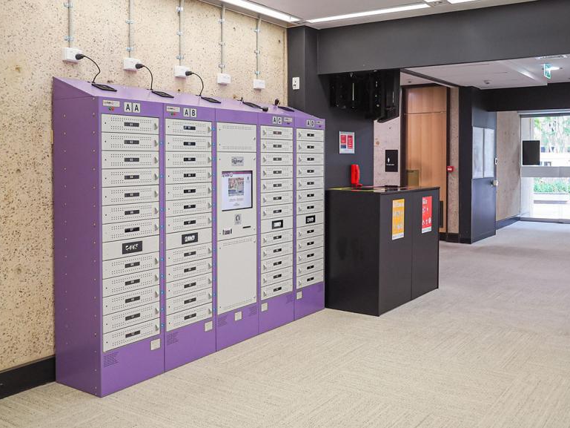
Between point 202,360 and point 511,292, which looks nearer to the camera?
point 202,360

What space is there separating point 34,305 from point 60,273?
0.81 ft

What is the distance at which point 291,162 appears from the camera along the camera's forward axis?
202 inches

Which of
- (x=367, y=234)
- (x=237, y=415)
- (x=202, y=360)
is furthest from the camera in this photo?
(x=367, y=234)

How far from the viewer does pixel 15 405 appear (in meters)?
3.49

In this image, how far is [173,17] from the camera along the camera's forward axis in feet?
15.1

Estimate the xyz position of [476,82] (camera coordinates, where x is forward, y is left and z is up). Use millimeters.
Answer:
(9353, -2951, 2017)

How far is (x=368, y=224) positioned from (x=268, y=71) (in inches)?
66.8

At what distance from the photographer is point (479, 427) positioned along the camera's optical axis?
3.19 meters

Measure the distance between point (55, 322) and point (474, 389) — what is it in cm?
266

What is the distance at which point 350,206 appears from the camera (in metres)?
5.57

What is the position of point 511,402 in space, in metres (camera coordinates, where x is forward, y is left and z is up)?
(3.53, -1.31, -1.09)

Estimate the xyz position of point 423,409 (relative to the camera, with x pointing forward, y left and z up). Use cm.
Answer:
(343, -78, -110)

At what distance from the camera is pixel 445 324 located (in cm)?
518

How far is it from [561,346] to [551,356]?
0.92ft

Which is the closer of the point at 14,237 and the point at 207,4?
the point at 14,237

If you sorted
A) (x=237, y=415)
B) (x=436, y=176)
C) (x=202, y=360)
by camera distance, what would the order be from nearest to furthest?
1. (x=237, y=415)
2. (x=202, y=360)
3. (x=436, y=176)

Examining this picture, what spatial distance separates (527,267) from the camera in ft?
25.6

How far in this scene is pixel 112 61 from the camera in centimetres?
416

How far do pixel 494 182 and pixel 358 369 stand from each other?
299 inches

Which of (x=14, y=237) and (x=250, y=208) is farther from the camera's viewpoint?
(x=250, y=208)

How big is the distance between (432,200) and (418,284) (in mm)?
915

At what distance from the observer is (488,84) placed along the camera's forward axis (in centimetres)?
963
